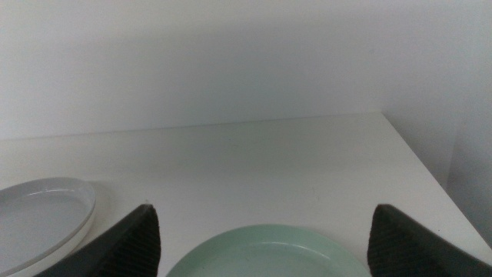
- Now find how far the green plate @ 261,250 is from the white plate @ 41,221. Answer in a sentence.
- The white plate @ 41,221 and the green plate @ 261,250 sit about 28.1 centimetres from each other.
